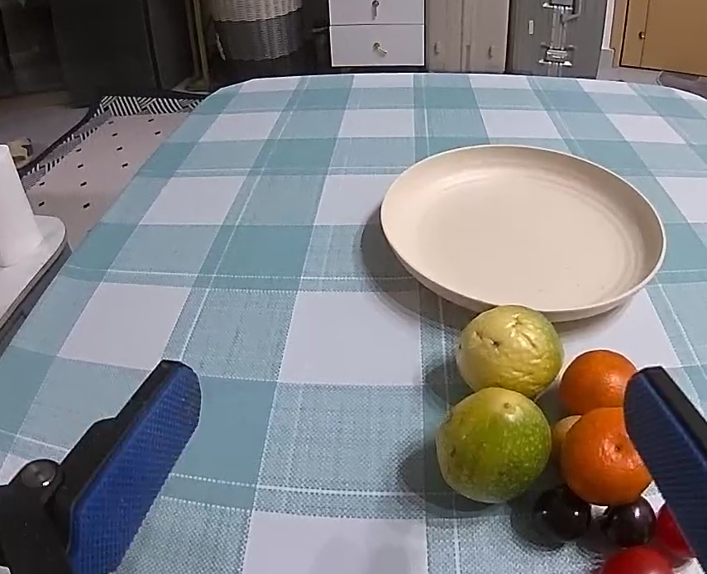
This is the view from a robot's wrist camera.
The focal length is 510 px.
**Question:** Is the spot at pixel <366, 67> less than 100 inches out from the lens?
**Answer:** Yes

**Question:** Is the spot at pixel <245, 432> less than 16 inches out from the lens?
**Answer:** Yes

**Question:** Is the spot at pixel <705, 116> less than 10 inches out from the lens?
**Answer:** No

**Question:** Is the spot at pixel <478, 54> less than 100 inches out from the lens?
**Answer:** Yes

**Question:** Is the spot at pixel <210, 409> less than 15 inches out from the lens?
**Answer:** Yes

**Question:** Is the spot at pixel <647, 88> less than 40 inches out from the lens?
**Answer:** Yes

